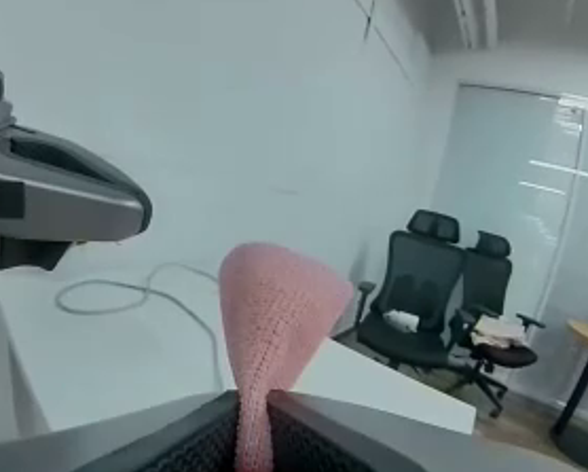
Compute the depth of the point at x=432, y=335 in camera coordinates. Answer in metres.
about 1.969 m
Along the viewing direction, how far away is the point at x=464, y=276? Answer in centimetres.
about 228.0 cm
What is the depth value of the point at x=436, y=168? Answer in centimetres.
about 268.7 cm
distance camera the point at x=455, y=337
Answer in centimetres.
about 186.1 cm
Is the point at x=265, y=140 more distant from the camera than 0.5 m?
yes
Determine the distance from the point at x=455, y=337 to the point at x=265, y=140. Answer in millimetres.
about 1637 mm
